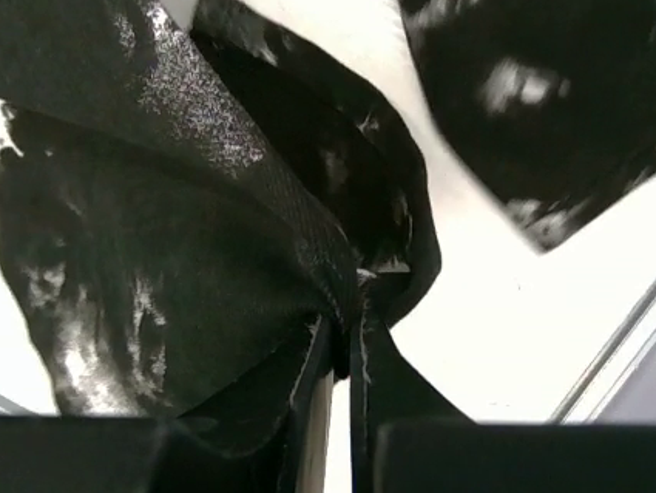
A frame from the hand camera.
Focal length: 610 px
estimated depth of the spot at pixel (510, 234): 0.27 metres
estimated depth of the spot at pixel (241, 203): 0.16 metres
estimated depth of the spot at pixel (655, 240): 0.26 metres
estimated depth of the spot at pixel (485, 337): 0.29 metres
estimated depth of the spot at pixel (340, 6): 0.26 metres
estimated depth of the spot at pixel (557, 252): 0.27 metres
